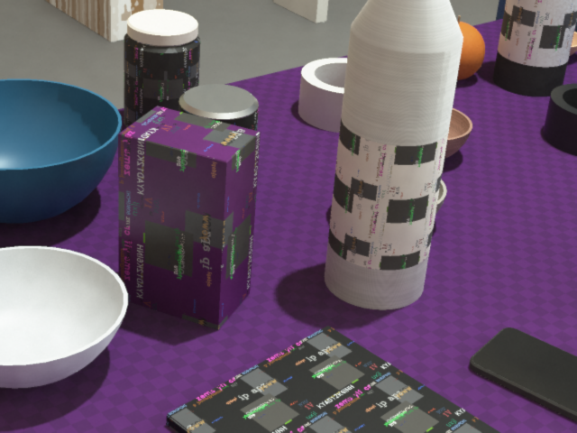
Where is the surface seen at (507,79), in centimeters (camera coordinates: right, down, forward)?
(27.2, -17.0, 137.5)

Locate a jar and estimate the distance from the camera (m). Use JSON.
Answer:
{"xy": [159, 60], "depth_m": 1.138}

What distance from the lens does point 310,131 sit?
1238 mm

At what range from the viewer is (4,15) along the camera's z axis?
395.0 centimetres

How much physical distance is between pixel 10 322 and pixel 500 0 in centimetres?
98.8

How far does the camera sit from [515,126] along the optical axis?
128.9 centimetres

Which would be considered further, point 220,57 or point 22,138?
point 220,57

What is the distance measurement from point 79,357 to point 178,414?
8.1 centimetres

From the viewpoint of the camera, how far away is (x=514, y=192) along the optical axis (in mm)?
1145

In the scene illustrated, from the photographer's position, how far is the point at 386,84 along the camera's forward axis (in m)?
0.842

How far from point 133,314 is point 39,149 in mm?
273

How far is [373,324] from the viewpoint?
0.922 metres

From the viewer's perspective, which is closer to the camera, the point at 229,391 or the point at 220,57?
the point at 229,391

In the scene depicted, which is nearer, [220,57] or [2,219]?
[2,219]

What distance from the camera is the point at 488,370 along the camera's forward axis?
0.865 metres

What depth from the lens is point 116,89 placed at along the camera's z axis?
3.462 m

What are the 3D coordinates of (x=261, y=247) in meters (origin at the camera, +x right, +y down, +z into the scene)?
(-0.024, 0.029, 1.015)

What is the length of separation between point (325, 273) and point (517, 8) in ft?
1.742
